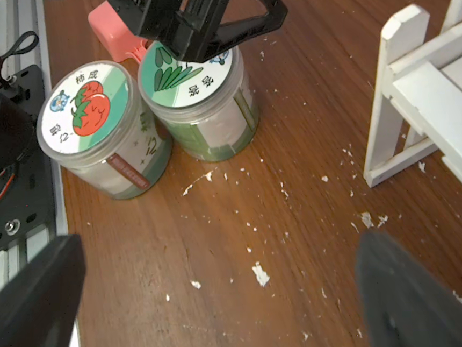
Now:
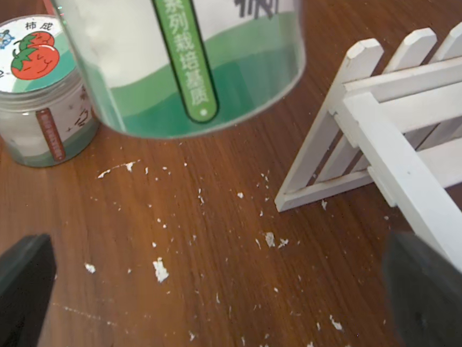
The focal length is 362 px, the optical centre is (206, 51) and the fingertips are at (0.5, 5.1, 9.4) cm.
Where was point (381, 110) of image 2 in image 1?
[446, 79]
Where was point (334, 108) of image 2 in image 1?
[388, 92]
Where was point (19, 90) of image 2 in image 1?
[84, 147]
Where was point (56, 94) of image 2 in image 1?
[117, 139]
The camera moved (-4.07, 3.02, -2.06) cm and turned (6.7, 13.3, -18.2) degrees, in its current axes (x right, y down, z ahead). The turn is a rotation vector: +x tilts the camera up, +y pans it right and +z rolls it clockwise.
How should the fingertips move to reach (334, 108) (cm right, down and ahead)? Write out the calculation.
Same point in image 1: (388, 92)
Lens distortion: small
With the camera's turn undone = (388, 92) rotated by (-6.7, -13.3, 18.2) degrees = (270, 170)
Disparity in x = 270 - 334 = -64 px
Pixels from centre = 270 - 206 = 64 px
Depth = (focal length * move right - pixels from centre * move ahead) / disparity = (362 * (-4.07) - 64 * (-2.06)) / (-64) = (-1473.34 - (-131.84)) / (-64) = -1341.5 / (-64) = 21.0 cm
Right of the camera ≈ 7.4 cm
Down from the camera ≈ 3.1 cm
From the fingertips = (right, down, depth) - fingertips = (7.4, 3.1, 21.0) - (0.5, 5.1, 9.4) = (6.9, -2.0, 11.6) cm
Between the fingers? no
